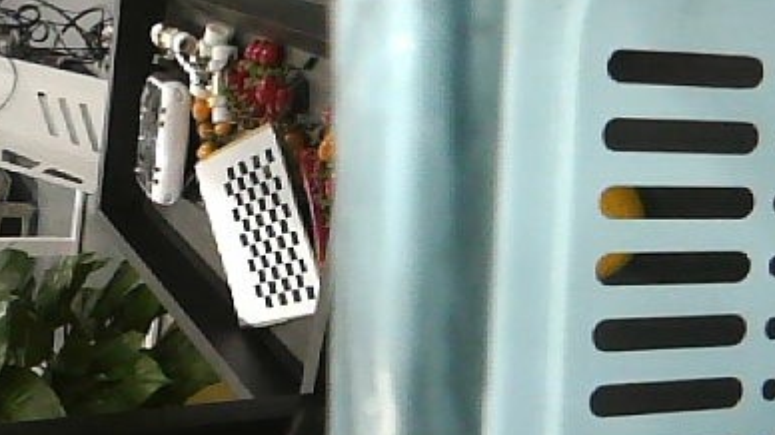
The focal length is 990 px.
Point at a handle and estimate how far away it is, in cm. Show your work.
Pixel: (402, 86)
Endpoints: (331, 265), (487, 268)
Apparent span = √((487 - 331)² + (268 - 265)²) = 156 px
Actual span ≈ 1.2 cm
Distance from the camera = focal length × actual span / apparent span = 990 × 1.2 / 156 = 7.6 cm
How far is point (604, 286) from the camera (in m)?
0.254
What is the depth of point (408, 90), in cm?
7.1
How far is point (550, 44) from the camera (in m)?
0.240
